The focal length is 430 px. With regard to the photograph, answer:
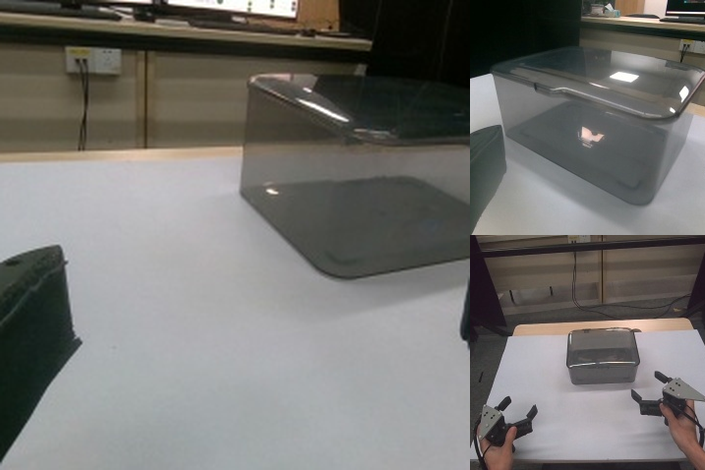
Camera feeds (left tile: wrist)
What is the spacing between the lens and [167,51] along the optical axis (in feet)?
4.767

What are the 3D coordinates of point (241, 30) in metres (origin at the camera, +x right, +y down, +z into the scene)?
(0.025, -0.761, 1.579)

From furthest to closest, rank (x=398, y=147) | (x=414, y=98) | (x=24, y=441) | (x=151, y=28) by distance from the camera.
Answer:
(x=151, y=28) → (x=414, y=98) → (x=398, y=147) → (x=24, y=441)

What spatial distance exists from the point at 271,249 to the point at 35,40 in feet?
4.100

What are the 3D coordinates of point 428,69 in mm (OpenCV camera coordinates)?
(651, -560, 1448)

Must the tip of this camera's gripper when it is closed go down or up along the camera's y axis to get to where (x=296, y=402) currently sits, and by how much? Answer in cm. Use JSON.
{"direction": "down", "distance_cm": 6.9}

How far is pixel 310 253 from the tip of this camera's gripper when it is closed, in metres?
0.191

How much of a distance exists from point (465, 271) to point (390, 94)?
0.475ft

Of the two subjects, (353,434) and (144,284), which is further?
(144,284)

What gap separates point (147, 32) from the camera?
131.9 cm

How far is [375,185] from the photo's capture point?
0.254 meters

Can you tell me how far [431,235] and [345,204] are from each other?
0.256 feet

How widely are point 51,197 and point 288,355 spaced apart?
0.244 m

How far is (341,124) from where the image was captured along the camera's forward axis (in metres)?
0.253

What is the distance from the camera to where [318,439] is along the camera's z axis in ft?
0.588

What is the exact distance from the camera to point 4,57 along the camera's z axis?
4.062ft

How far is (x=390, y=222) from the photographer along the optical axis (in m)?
0.273

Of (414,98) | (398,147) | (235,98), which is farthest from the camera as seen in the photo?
(235,98)

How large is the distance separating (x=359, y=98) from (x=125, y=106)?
130.0 centimetres

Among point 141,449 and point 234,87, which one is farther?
point 234,87

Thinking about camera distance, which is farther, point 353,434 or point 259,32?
point 259,32

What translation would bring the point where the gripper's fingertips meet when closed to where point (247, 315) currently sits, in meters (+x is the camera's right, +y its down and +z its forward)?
(0.001, 0.039, 0.131)

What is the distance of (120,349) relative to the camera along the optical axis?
0.211 metres

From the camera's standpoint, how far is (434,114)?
0.283 meters

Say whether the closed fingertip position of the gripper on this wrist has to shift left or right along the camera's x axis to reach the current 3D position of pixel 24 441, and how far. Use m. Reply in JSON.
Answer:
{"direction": "left", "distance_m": 0.089}

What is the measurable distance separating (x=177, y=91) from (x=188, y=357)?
1459mm

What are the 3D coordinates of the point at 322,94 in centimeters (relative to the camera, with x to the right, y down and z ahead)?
(6.3, -10.1, 30.8)
